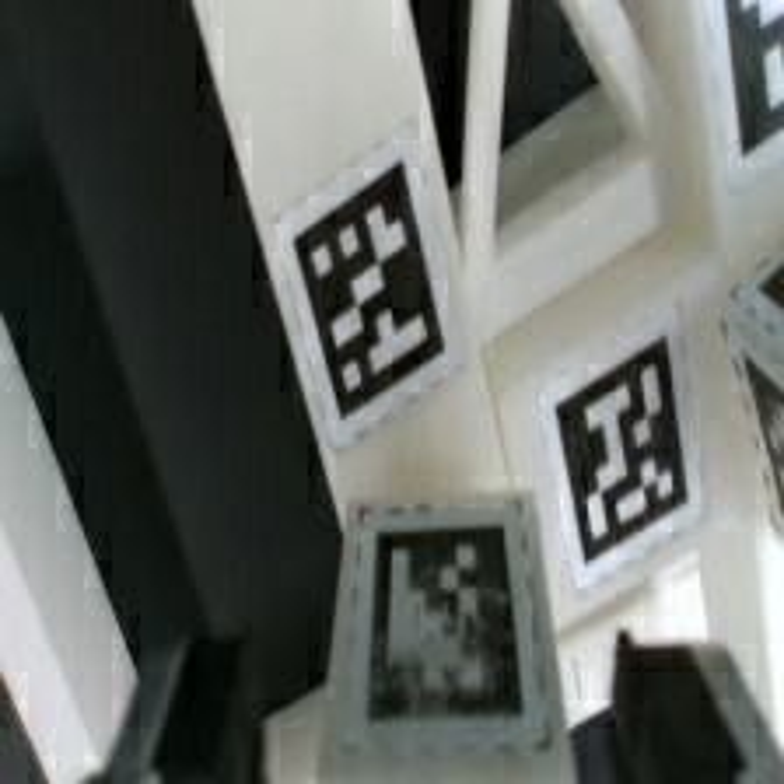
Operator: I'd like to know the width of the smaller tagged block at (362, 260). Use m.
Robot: 0.026 meters.
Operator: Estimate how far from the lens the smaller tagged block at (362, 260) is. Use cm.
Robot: 9.3 centimeters.
